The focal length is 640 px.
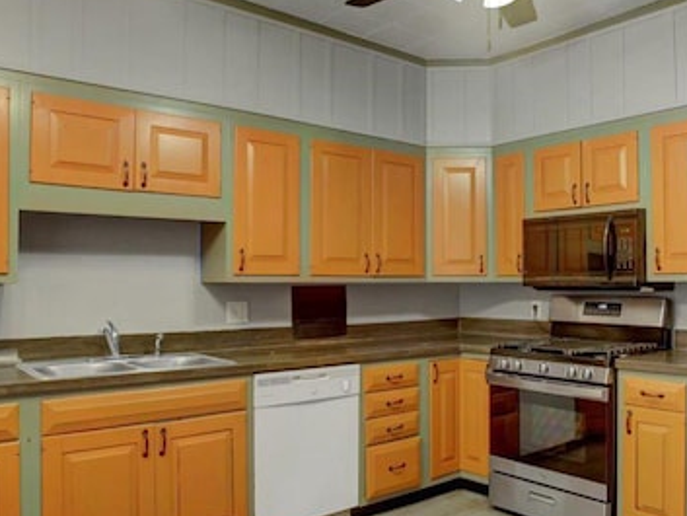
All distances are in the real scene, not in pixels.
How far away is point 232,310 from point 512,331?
6.45 feet

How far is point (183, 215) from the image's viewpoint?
3.39 m

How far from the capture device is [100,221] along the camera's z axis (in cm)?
347

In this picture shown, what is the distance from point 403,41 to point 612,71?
1.30m

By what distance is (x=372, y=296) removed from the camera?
4430mm

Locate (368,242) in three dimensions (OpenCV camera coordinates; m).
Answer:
(0.17, -0.09, 4.06)

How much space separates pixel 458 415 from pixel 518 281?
96 cm

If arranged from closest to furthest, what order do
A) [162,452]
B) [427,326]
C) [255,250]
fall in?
[162,452]
[255,250]
[427,326]

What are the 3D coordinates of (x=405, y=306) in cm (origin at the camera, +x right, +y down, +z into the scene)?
(46, 35, 460)

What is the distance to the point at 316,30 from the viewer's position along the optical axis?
393 cm

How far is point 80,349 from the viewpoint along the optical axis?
11.0ft

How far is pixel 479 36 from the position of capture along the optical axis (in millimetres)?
3999

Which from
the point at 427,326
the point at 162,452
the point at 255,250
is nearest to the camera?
the point at 162,452

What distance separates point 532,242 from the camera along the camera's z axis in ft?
13.0

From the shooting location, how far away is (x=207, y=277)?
3705mm

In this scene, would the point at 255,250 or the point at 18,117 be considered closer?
the point at 18,117

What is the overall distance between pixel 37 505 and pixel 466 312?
3.09m

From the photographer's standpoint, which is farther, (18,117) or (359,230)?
(359,230)

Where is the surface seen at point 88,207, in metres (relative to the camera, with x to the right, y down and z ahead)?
(-1.14, -0.22, 3.13)

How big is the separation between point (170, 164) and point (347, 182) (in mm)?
1074

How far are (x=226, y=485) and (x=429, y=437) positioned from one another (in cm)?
130

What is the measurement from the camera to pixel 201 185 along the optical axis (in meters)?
3.45

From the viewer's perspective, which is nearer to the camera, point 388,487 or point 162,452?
point 162,452
